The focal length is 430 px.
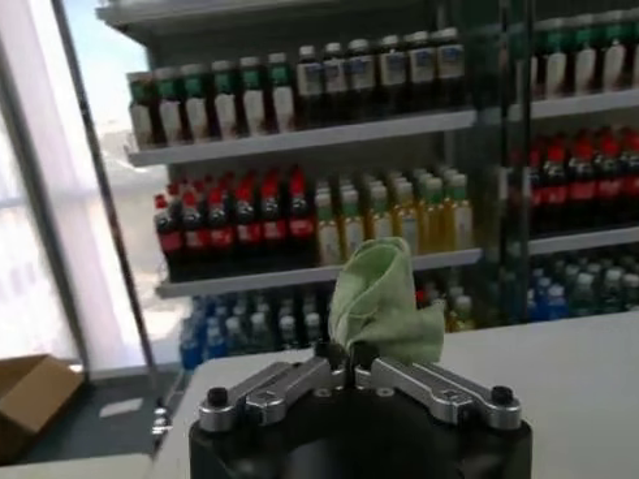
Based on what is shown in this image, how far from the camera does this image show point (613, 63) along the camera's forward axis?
42.50 inches

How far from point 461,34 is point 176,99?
741 millimetres

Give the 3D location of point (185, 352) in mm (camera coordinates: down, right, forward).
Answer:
(324, -385, 1228)

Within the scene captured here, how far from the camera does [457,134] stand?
50.63 inches

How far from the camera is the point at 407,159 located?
139.5cm

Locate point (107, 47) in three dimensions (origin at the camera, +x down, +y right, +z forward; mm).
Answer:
(-655, -725, 1467)

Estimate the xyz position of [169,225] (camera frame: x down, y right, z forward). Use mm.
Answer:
(-36, -394, 1131)

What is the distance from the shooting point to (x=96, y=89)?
1486 mm

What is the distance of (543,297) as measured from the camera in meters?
1.222

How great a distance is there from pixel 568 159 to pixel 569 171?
39mm

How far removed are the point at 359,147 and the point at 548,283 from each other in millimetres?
696

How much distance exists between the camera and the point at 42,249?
1752mm

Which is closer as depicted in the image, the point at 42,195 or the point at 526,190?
the point at 526,190

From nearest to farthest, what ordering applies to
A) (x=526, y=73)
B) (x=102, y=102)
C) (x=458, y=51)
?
(x=526, y=73) < (x=458, y=51) < (x=102, y=102)

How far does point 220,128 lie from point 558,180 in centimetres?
89.7

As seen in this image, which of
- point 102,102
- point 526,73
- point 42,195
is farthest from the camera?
point 42,195

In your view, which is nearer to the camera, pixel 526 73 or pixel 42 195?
pixel 526 73

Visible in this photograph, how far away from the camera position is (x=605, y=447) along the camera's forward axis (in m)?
0.415

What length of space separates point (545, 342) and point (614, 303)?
0.804 meters

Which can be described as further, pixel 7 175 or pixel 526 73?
pixel 7 175

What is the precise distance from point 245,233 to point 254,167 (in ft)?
1.094

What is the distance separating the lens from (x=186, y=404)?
21.78 inches

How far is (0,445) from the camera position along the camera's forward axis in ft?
5.120
